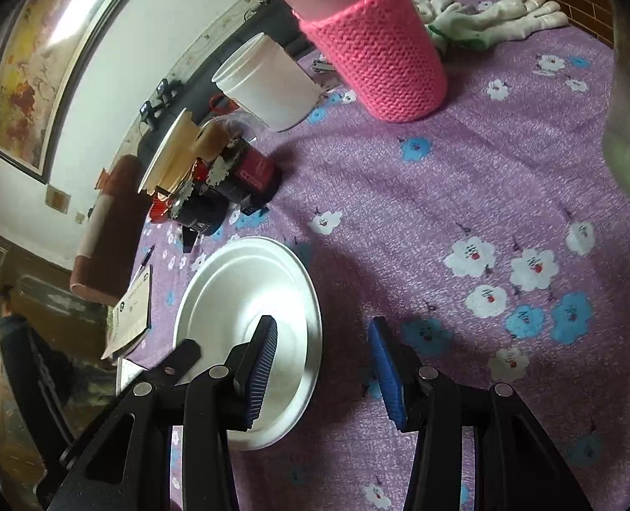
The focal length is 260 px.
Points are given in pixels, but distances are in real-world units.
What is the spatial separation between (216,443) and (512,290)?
13.7cm

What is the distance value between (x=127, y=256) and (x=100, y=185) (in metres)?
0.564

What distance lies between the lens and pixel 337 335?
154 millimetres

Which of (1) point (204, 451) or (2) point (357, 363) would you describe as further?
(2) point (357, 363)

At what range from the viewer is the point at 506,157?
0.398ft

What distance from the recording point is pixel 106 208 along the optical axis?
1.142 meters

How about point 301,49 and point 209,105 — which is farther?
point 209,105

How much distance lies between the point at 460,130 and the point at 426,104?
0.106 feet

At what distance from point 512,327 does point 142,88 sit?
1790 millimetres

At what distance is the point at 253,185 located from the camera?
0.233 m

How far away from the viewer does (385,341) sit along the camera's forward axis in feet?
0.324

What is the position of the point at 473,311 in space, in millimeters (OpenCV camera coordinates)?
(79, 28, 112)

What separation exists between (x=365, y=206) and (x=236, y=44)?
125.8 centimetres

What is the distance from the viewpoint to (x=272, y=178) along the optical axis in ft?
0.806

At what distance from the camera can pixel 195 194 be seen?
0.271 metres

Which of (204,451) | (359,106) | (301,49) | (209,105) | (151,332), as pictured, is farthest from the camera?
(209,105)

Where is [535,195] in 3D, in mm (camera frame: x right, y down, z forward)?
(123, -34, 105)

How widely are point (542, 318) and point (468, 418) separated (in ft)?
0.225

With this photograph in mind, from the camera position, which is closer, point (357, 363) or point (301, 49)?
point (357, 363)

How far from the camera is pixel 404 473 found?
0.315 ft

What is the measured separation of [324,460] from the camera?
0.125m

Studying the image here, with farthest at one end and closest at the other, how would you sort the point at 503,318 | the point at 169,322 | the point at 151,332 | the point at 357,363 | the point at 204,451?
the point at 151,332, the point at 169,322, the point at 357,363, the point at 503,318, the point at 204,451

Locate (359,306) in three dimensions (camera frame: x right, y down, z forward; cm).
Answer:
(2.6, 3.0, 15.2)
